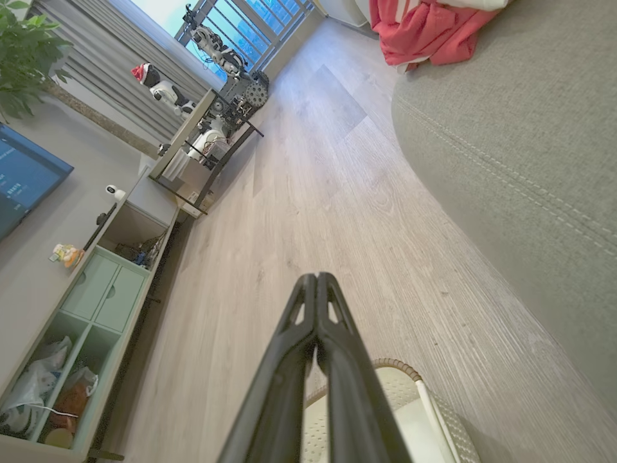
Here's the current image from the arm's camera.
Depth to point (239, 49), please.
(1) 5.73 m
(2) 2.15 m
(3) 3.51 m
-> (3)
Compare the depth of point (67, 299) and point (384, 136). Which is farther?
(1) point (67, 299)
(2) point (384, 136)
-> (1)
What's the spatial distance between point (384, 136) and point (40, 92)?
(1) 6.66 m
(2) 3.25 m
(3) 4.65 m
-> (2)
